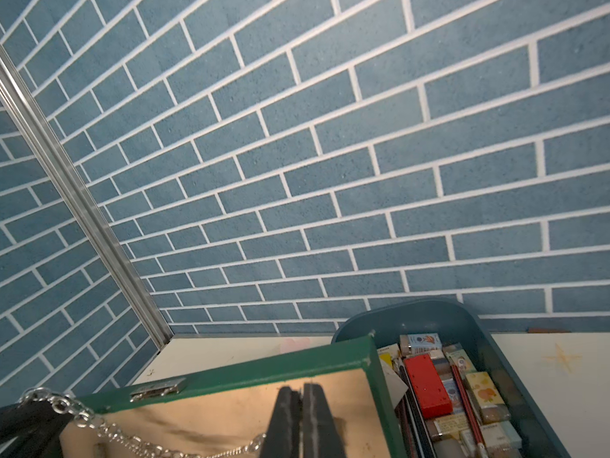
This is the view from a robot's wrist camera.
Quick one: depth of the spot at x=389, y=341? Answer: 39.3 cm
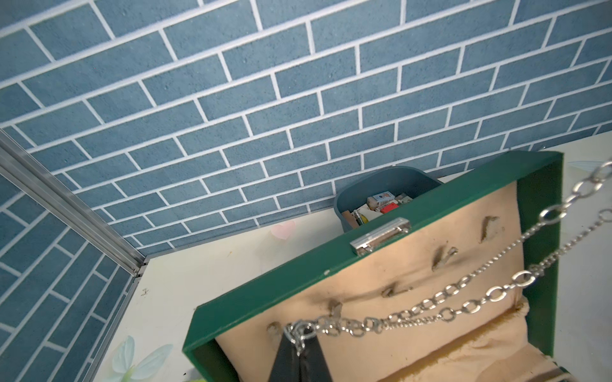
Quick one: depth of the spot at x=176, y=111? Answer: 32.9 cm
